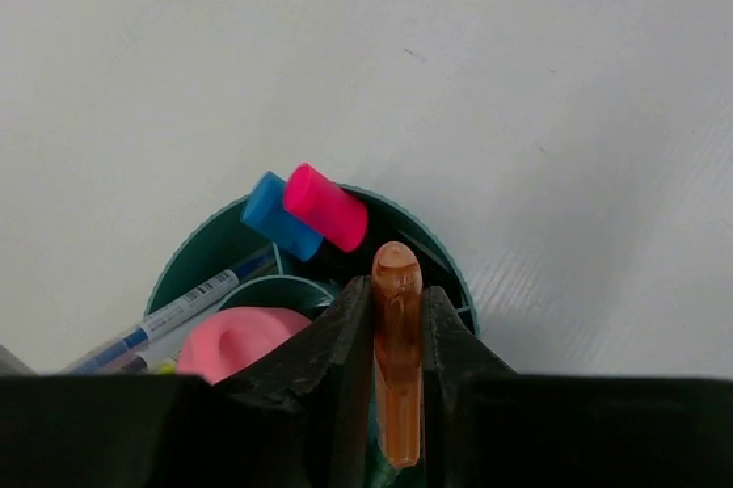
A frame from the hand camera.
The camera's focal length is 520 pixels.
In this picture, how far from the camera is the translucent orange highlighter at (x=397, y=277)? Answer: 12.7 cm
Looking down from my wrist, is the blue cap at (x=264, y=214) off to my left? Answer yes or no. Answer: Yes
